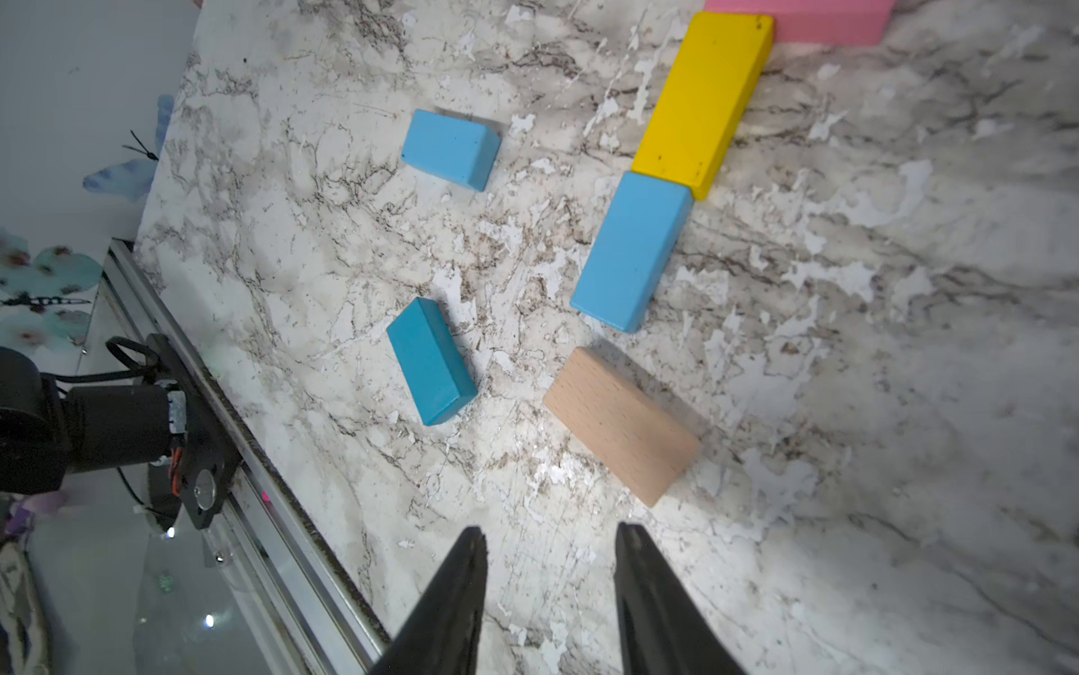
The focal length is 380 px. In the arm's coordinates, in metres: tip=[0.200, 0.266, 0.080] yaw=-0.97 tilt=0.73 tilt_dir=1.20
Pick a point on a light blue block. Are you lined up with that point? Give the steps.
Light blue block: pixel (649, 205)
Spot straight below the gripper: (624, 482)
Offset right in the picture ~ 0.017 m
Offset up in the picture ~ 0.106 m
Picture right, in the arm's axes = (cos(yaw), sin(yaw)) = (cos(-0.97), sin(-0.97)) = (0.565, -0.825)
Picture up, in the arm's axes = (-sin(yaw), cos(yaw)) = (0.825, 0.565)
Move = offset right * picture right + offset up * picture up = 0.017 * (0.565, -0.825) + 0.106 * (0.825, 0.565) = (0.097, 0.046) m
Target = tip + move = (0.200, 0.266) + (0.097, 0.046) = (0.297, 0.312) m
Length of the move = sqrt(0.097**2 + 0.046**2) = 0.107 m
Lined up (within 0.02 m)? 0.107 >= 0.02, so no
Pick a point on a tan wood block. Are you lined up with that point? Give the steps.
Tan wood block: pixel (616, 420)
Spot straight below the gripper: (624, 482)
Offset right in the picture ~ 0.001 m
Offset up in the picture ~ 0.026 m
Picture right, in the arm's axes = (cos(yaw), sin(yaw)) = (cos(-0.97), sin(-0.97)) = (0.565, -0.825)
Picture up, in the arm's axes = (-sin(yaw), cos(yaw)) = (0.825, 0.565)
Move = offset right * picture right + offset up * picture up = 0.001 * (0.565, -0.825) + 0.026 * (0.825, 0.565) = (0.022, 0.014) m
Target = tip + move = (0.200, 0.266) + (0.022, 0.014) = (0.222, 0.280) m
Length of the move = sqrt(0.022**2 + 0.014**2) = 0.026 m
Lined up (within 0.02 m)? 0.026 >= 0.02, so no
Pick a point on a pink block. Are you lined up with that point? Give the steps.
Pink block: pixel (837, 24)
Spot straight below the gripper: (624, 482)
Offset right in the picture ~ 0.082 m
Offset up in the picture ~ 0.155 m
Picture right, in the arm's axes = (cos(yaw), sin(yaw)) = (cos(-0.97), sin(-0.97)) = (0.565, -0.825)
Picture up, in the arm's axes = (-sin(yaw), cos(yaw)) = (0.825, 0.565)
Move = offset right * picture right + offset up * picture up = 0.082 * (0.565, -0.825) + 0.155 * (0.825, 0.565) = (0.174, 0.020) m
Target = tip + move = (0.200, 0.266) + (0.174, 0.020) = (0.374, 0.286) m
Length of the move = sqrt(0.174**2 + 0.020**2) = 0.175 m
Lined up (within 0.02 m)? 0.175 >= 0.02, so no
